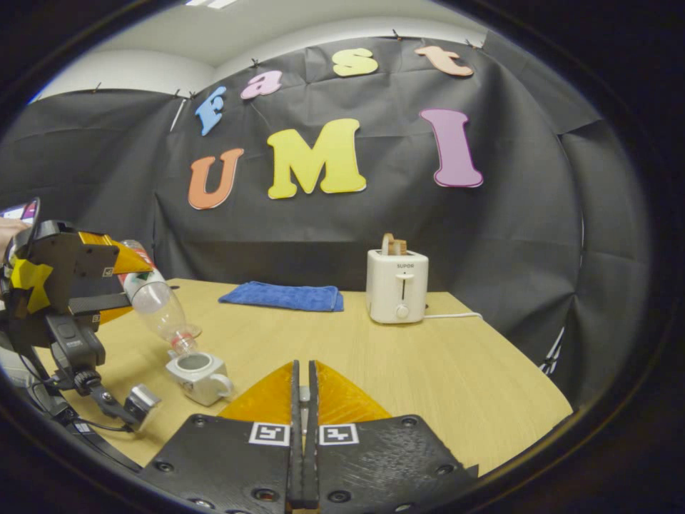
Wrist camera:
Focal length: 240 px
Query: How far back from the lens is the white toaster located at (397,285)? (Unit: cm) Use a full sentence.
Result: Relative to the camera, the white toaster located at (397,285) sits at a depth of 48.2 centimetres.
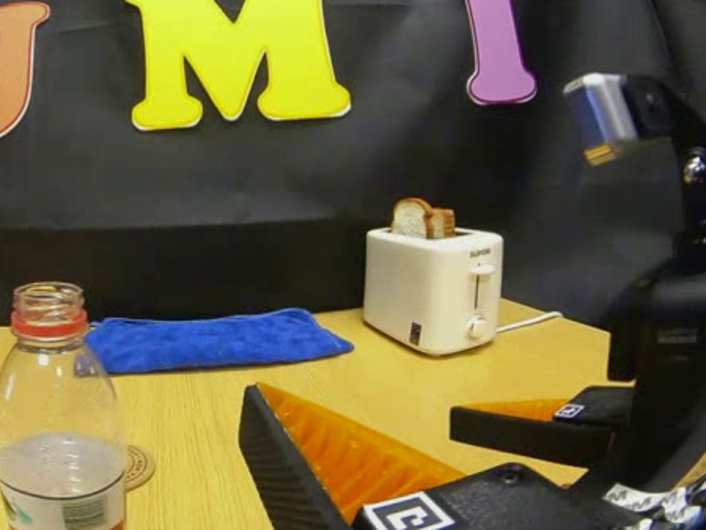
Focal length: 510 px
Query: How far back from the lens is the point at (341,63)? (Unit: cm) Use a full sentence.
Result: Relative to the camera, the point at (341,63) sits at a depth of 69.9 centimetres.
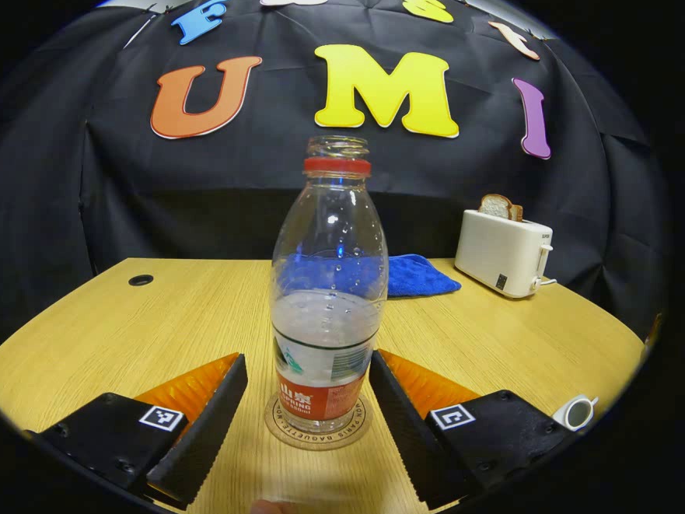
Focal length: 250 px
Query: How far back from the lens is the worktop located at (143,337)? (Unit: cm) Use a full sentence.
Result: Relative to the camera, the worktop located at (143,337) sits at a depth of 20.9 centimetres.
